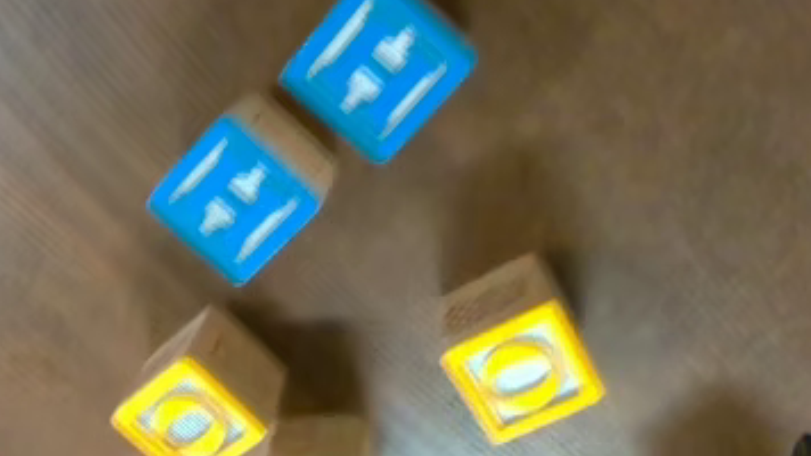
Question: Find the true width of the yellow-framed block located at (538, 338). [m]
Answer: The yellow-framed block located at (538, 338): about 0.031m.

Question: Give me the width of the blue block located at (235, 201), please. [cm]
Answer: It's about 2.9cm across.

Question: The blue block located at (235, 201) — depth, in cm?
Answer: 16.9cm or so.

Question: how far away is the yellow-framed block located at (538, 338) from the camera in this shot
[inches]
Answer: The yellow-framed block located at (538, 338) sits about 7.0in away.

